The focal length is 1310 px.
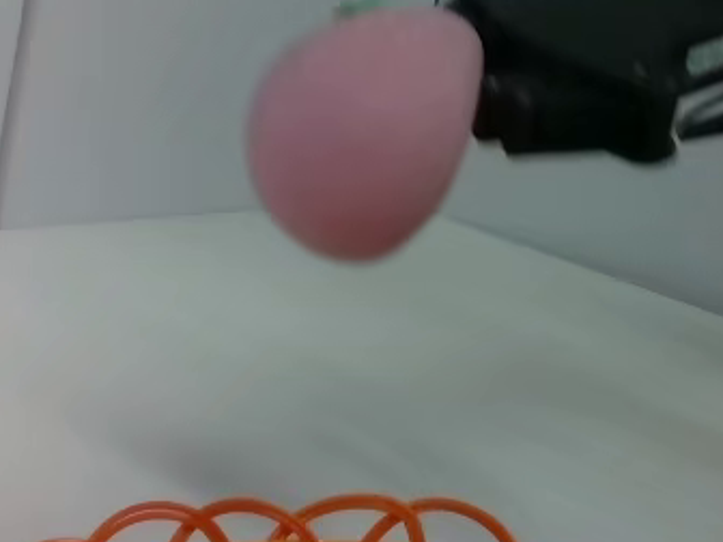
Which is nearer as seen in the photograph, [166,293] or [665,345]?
[166,293]

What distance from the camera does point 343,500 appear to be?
369 mm

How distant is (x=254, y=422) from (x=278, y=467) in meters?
0.04

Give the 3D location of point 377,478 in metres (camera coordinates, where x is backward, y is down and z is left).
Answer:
(-0.487, 0.077, -0.006)

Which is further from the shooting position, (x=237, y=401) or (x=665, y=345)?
(x=665, y=345)

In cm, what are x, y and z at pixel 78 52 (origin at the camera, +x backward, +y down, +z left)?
(-68.3, -11.3, 14.6)

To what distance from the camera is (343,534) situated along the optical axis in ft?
1.41

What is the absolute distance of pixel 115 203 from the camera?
745mm

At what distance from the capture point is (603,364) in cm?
71.1

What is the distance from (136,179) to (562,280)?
0.29 m

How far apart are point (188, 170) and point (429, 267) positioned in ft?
0.53

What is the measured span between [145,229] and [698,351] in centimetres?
33.5

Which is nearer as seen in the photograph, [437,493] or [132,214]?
[437,493]

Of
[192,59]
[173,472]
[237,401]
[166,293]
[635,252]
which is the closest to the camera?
[173,472]

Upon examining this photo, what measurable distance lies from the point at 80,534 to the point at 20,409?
0.09 meters

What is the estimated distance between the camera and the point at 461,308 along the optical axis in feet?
2.45

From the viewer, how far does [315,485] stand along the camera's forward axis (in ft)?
1.54

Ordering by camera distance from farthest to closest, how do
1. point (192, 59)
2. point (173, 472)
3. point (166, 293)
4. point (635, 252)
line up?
1. point (635, 252)
2. point (192, 59)
3. point (166, 293)
4. point (173, 472)

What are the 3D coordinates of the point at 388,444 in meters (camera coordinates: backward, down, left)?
(-0.522, 0.069, -0.011)

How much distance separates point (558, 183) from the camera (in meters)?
0.95

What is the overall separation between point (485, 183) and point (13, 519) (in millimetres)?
620

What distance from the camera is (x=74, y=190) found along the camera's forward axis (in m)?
0.71

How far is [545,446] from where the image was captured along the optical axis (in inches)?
22.26
